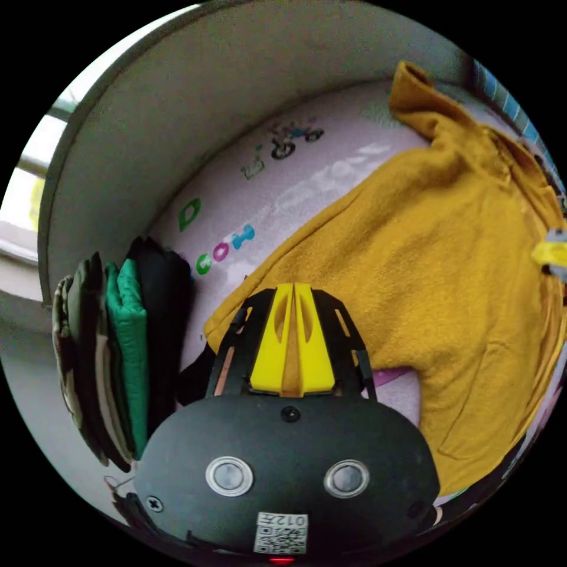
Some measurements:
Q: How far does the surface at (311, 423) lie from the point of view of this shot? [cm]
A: The camera is separated from the surface at (311, 423) by 4.3 centimeters.
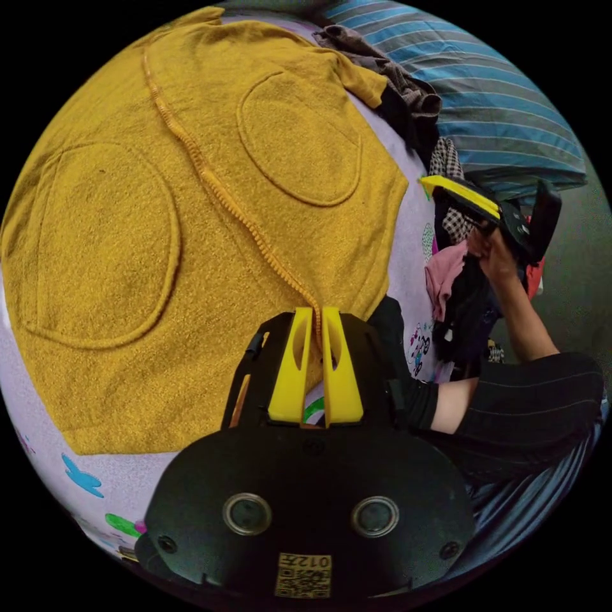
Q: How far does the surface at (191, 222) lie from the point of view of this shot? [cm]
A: The camera is separated from the surface at (191, 222) by 12.8 centimeters.
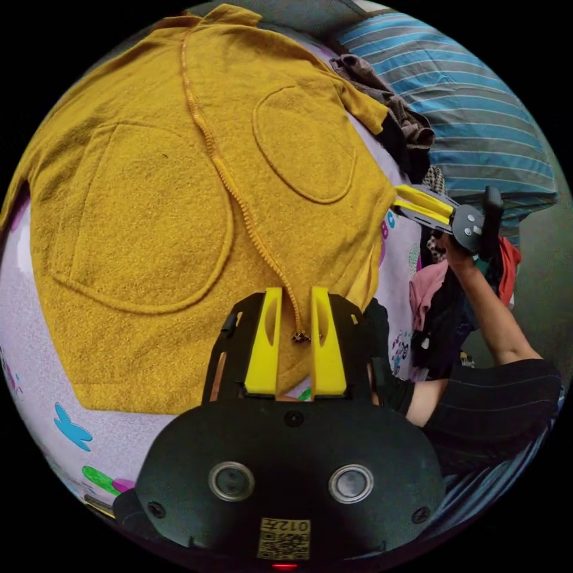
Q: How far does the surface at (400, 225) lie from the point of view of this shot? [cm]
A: The camera is separated from the surface at (400, 225) by 42.9 centimeters.
